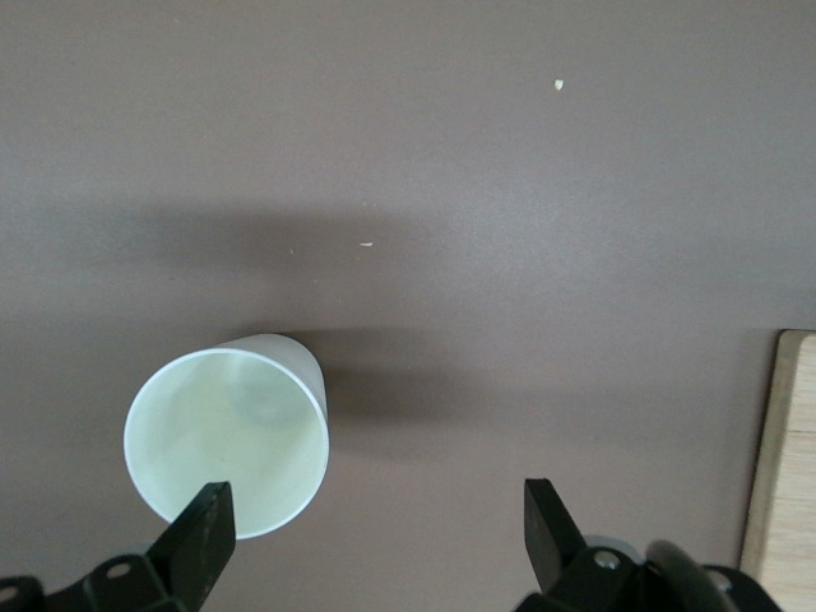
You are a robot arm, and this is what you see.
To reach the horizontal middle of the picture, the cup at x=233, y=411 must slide right.
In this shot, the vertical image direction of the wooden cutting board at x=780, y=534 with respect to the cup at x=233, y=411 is down.
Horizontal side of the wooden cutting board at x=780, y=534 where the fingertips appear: left
